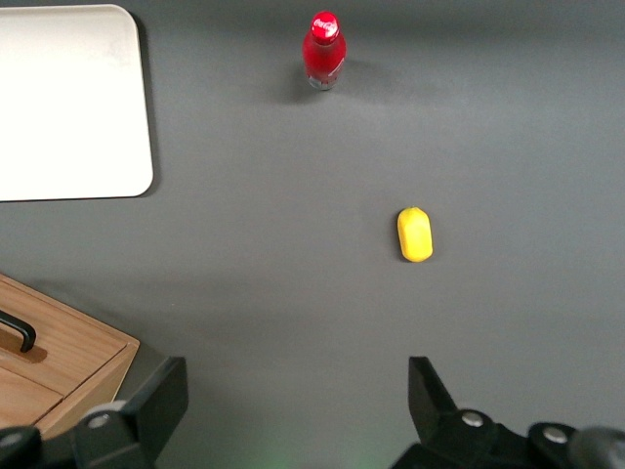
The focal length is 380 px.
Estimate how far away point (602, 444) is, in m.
0.100
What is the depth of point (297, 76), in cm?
54.2
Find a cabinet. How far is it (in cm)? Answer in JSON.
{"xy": [59, 366], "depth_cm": 50.5}
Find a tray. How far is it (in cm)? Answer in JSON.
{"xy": [73, 103], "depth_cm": 54.8}
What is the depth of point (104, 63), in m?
0.538
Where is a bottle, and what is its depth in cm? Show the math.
Position in the image: (323, 50)
Edge pixels: (303, 41), (345, 59)
Apparent size = √((345 − 303)² + (59 − 41)²) = 46 px
Actual size ≈ 5.2 cm
Distance = focal length × actual size / apparent size = 380 × 5.2 / 46 = 43.0 cm
